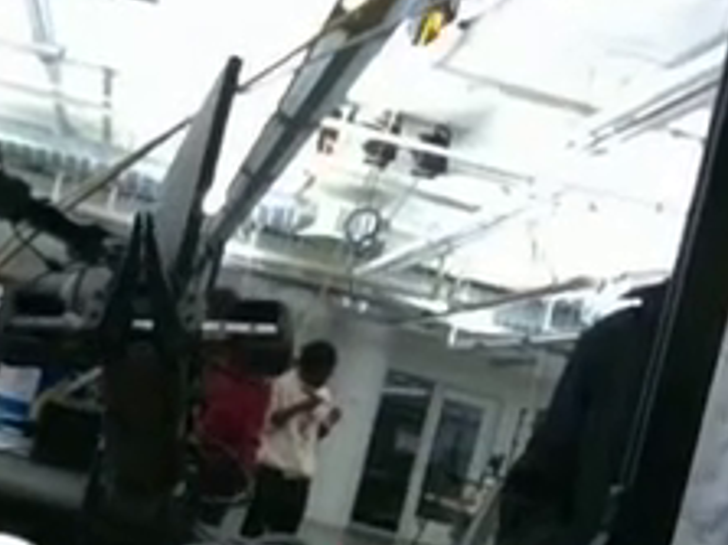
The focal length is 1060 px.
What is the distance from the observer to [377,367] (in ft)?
17.276

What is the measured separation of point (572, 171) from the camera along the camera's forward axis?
5.394 m

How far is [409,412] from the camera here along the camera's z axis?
5.182 metres

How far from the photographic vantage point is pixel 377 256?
5.419 metres

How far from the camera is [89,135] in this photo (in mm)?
5146

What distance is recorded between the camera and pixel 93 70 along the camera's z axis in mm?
5088

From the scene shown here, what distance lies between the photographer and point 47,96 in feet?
16.686
